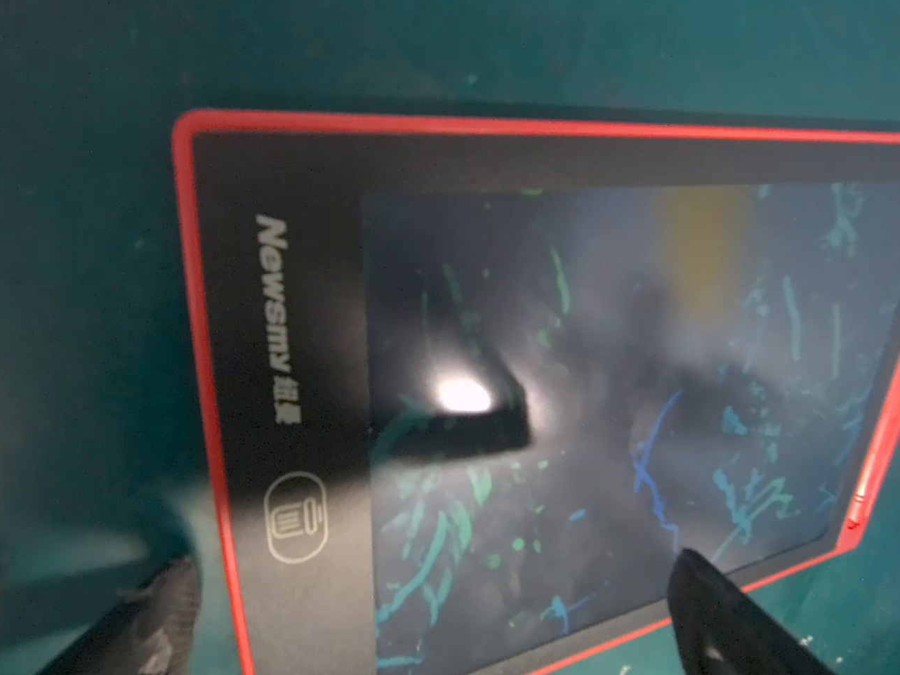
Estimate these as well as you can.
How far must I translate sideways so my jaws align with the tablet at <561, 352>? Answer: 3.0 centimetres right.
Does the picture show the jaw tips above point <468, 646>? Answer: Yes.
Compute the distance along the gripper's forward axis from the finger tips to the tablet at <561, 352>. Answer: 3.1 centimetres.
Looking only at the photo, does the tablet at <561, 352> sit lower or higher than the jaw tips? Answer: Higher.
